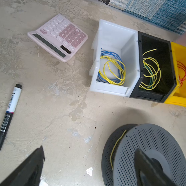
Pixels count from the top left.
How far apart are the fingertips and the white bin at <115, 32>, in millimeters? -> 328 millimeters
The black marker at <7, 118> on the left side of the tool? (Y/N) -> Y
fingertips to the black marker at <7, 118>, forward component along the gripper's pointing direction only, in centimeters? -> 14.0 centimeters
